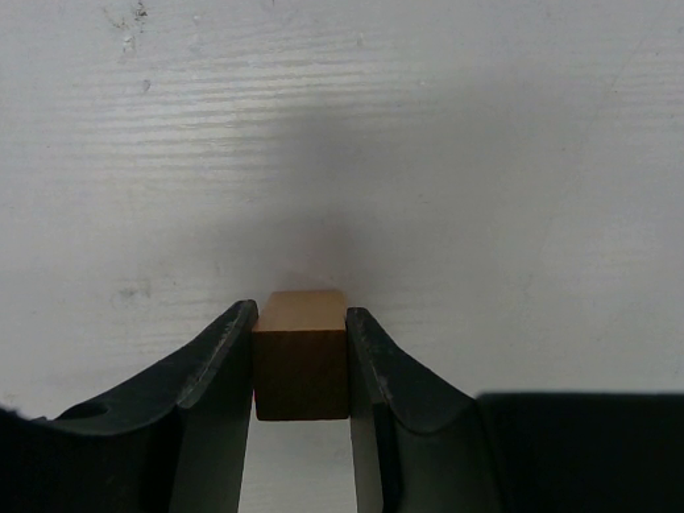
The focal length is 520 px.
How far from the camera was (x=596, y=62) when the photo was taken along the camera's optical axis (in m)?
0.170

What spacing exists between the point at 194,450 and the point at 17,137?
0.134m

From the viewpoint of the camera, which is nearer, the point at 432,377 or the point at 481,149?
the point at 432,377

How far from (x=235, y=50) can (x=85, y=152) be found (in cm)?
5.9

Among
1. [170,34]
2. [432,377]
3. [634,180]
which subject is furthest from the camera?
[634,180]

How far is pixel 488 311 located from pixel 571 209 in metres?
0.045

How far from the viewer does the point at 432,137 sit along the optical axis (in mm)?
171

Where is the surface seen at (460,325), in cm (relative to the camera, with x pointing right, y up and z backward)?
(4.2, -2.4, -18.6)

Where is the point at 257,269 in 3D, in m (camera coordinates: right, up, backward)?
(-0.029, -0.005, -0.176)

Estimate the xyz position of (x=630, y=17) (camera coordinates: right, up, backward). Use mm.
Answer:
(93, 77, -168)

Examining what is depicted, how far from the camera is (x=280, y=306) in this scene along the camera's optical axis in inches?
6.21

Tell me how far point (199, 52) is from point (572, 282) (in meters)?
0.149

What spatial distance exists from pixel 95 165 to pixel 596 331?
0.184 meters

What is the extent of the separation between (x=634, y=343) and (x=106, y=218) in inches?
7.60

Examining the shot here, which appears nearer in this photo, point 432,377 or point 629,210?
point 432,377

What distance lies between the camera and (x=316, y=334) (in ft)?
0.435

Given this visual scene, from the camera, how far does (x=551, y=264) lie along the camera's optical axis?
7.22 inches

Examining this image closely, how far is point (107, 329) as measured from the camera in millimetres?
176

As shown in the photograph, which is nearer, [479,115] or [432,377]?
[432,377]

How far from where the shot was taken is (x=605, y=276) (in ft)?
0.609

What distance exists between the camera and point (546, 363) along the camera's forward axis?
0.627 ft

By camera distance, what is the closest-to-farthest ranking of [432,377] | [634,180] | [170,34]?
[432,377]
[170,34]
[634,180]

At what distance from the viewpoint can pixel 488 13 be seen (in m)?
0.164
